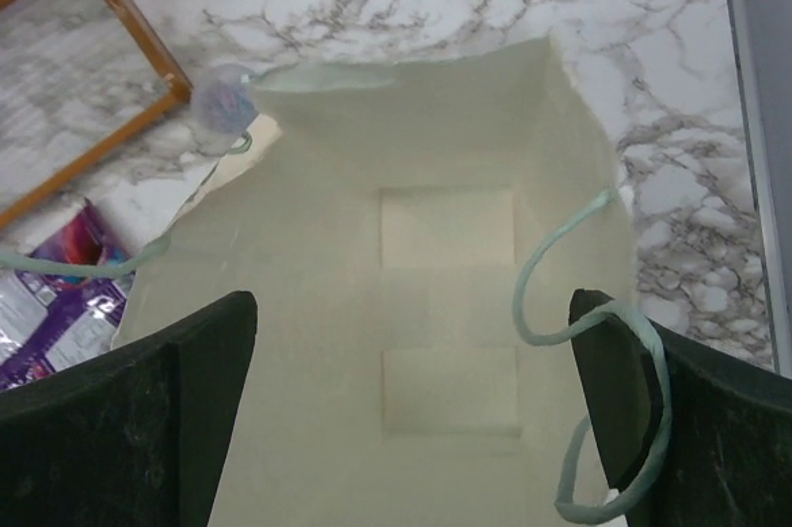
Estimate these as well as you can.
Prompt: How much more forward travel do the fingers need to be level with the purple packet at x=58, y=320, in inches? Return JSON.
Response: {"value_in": 5.3}

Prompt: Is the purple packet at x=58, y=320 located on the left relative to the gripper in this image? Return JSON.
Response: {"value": true}

